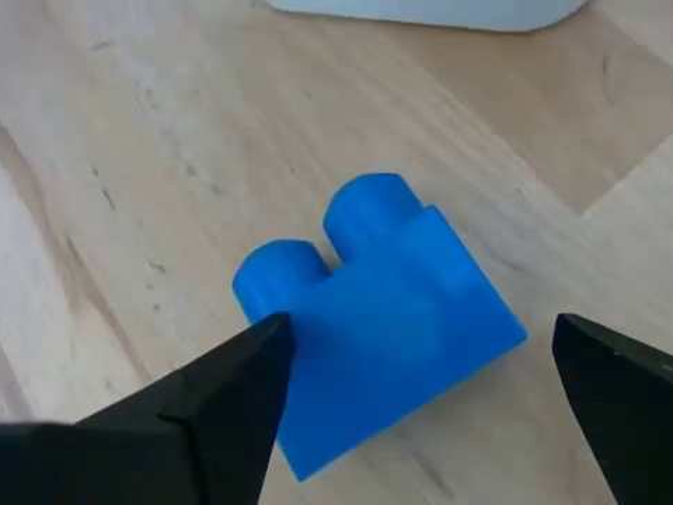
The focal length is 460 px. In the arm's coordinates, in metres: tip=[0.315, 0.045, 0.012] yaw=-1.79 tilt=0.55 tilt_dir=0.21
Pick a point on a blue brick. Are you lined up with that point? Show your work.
Blue brick: pixel (379, 323)
Going straight down, the gripper lands at: (425, 332)
Offset right in the picture ≈ -0.009 m
Offset up in the picture ≈ 0.002 m
Picture right, in the arm's axes = (cos(yaw), sin(yaw)) = (cos(-1.79), sin(-1.79)) = (-0.217, -0.976)
Picture up, in the arm's axes = (-sin(yaw), cos(yaw)) = (0.976, -0.217)
Move = offset right · picture right + offset up · picture up = -0.009 · (-0.217, -0.976) + 0.002 · (0.976, -0.217) = (0.004, 0.008) m
Goal = tip + move = (0.315, 0.045) + (0.004, 0.008) = (0.319, 0.053) m
Distance to move = √(0.004² + 0.008²) = 0.009 m
Lined up (within 0.02 m)? 0.009 < 0.02, so yes
